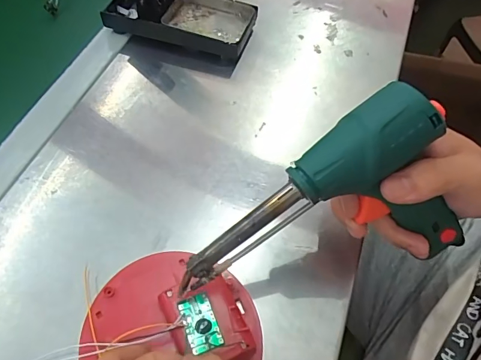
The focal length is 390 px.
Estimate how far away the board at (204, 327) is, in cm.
25.9
